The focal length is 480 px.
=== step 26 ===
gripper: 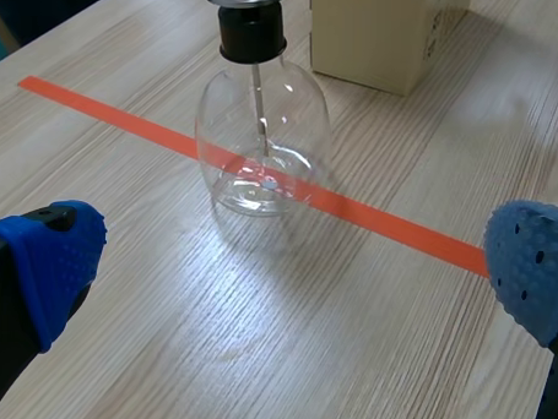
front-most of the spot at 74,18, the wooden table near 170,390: the wooden table near 170,390
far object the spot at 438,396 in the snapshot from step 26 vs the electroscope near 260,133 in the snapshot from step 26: the electroscope near 260,133 in the snapshot from step 26
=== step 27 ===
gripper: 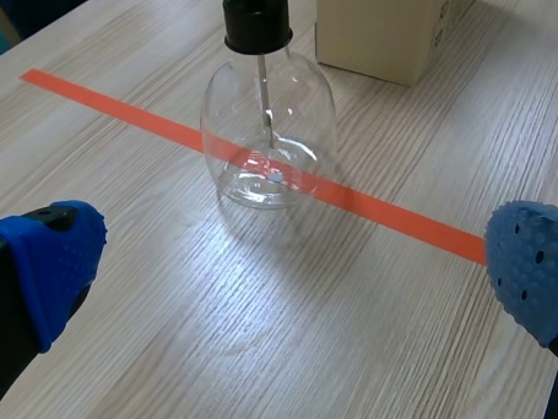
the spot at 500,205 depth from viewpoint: 33.4 centimetres
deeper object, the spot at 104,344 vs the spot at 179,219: the spot at 179,219
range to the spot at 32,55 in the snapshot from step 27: 52.0 centimetres
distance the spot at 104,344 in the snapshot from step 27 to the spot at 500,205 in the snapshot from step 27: 27.4 centimetres
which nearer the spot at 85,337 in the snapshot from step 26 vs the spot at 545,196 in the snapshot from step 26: the spot at 85,337 in the snapshot from step 26
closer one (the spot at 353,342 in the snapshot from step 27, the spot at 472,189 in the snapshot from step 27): the spot at 353,342 in the snapshot from step 27
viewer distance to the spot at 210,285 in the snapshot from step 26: 31.5 centimetres
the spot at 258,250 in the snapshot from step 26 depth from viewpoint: 33.1 centimetres
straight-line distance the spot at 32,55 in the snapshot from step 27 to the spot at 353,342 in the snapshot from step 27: 47.0 centimetres
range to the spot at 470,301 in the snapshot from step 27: 28.9 centimetres
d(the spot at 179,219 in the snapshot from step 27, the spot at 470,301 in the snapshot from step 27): 19.9 centimetres
